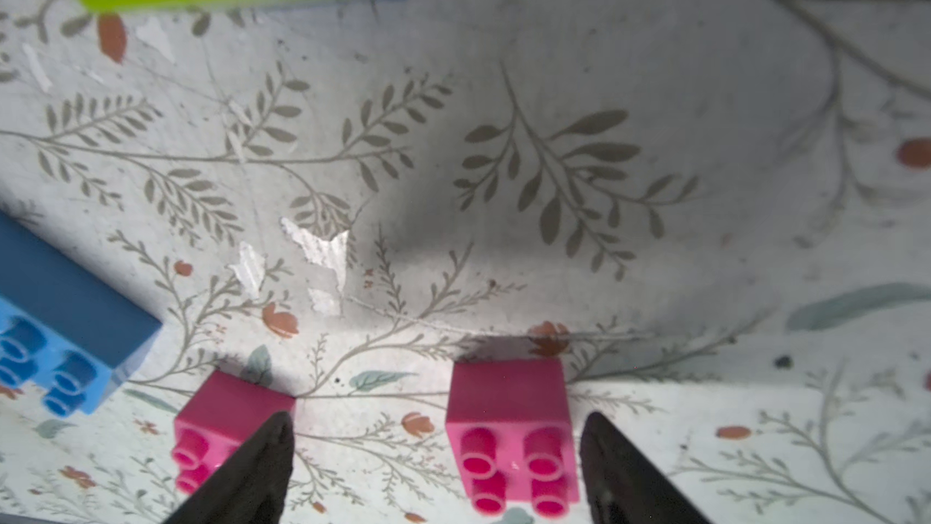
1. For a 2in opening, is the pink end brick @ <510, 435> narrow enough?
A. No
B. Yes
B
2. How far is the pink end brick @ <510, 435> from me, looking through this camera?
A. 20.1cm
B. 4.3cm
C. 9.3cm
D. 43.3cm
C
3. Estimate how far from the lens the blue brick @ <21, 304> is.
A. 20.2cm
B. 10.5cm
B
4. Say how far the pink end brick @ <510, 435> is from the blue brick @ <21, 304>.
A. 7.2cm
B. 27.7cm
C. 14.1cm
C
